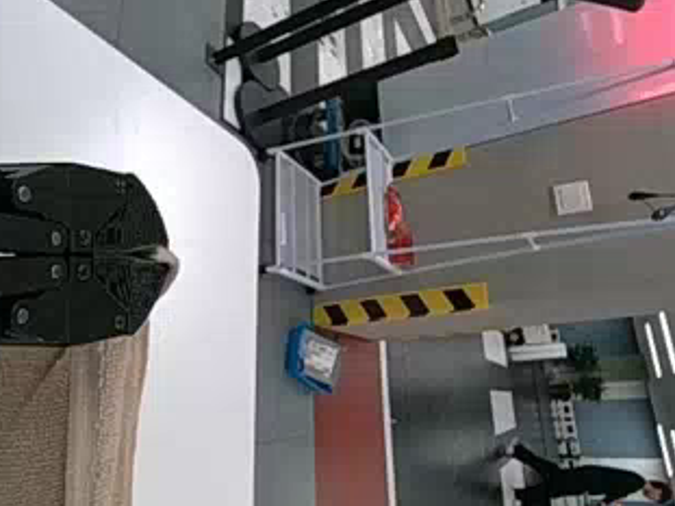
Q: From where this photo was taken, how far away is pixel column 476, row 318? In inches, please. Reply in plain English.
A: Pixel column 476, row 318 lies at roughly 85.4 inches from the camera.
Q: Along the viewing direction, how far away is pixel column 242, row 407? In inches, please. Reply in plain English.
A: The camera sees pixel column 242, row 407 at a depth of 16.8 inches.
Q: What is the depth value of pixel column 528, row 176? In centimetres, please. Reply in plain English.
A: Pixel column 528, row 176 lies at roughly 191.9 centimetres from the camera.
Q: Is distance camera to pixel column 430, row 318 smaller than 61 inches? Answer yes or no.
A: No
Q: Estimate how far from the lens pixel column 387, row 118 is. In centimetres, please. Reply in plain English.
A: The range from the camera to pixel column 387, row 118 is 242.9 centimetres.
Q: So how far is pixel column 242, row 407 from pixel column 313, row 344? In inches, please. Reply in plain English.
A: A straight line from pixel column 242, row 407 to pixel column 313, row 344 would be 62.3 inches long.
